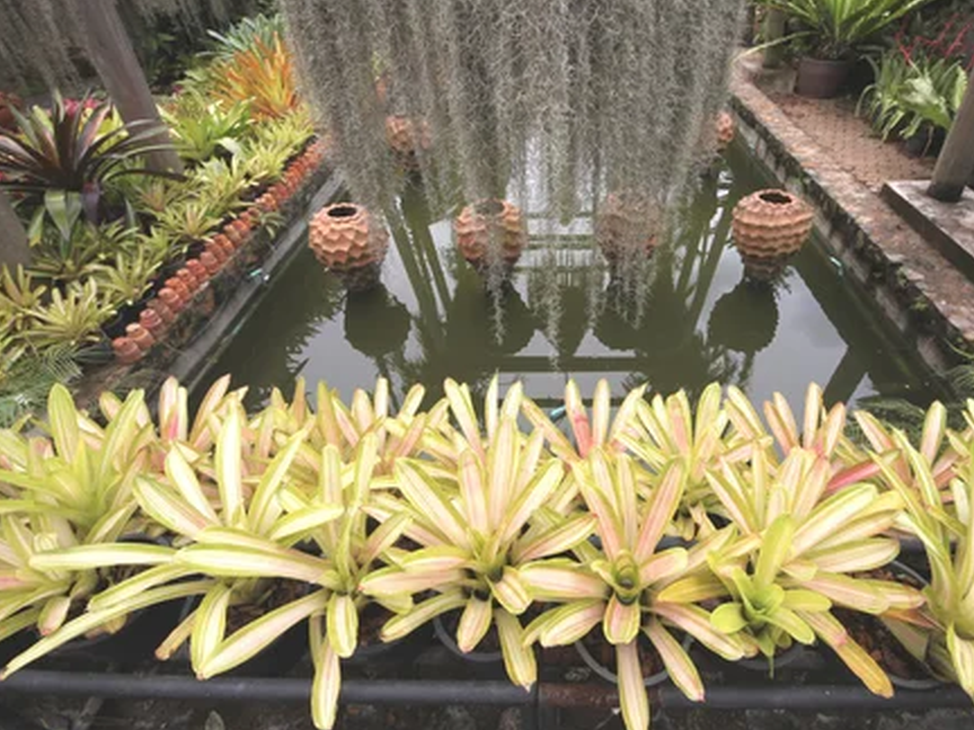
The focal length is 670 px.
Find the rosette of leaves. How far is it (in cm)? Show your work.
Pixel: (481, 530)
Edge pixels: (463, 650), (515, 384)
Apparent span = √((515 − 463)² + (650 − 384)²) = 271 px
Physical span ≈ 41.9 cm
Distance = focal length × physical span / apparent span = 670 × 41.9 / 271 = 103.6 cm
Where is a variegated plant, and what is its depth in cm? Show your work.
Pixel: (255, 550)
Edge pixels: (7, 668), (404, 519)
Apparent span = √((404 − 7)² + (668 − 519)²) = 424 px
Physical span ≈ 63.6 cm
Distance = focal length × physical span / apparent span = 670 × 63.6 / 424 = 100.5 cm
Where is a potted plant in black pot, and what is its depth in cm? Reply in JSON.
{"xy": [848, 12], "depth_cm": 426.6}
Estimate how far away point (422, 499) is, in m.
1.044
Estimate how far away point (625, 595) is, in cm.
99.8
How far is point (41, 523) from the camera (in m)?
1.068
